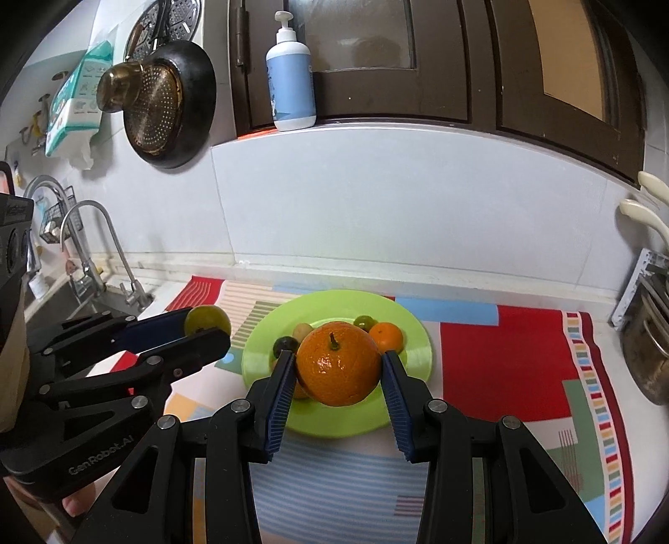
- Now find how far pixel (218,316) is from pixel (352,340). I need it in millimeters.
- 79 mm
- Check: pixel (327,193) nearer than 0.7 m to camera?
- yes
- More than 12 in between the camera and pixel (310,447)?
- no
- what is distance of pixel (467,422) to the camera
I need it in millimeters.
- 65 mm
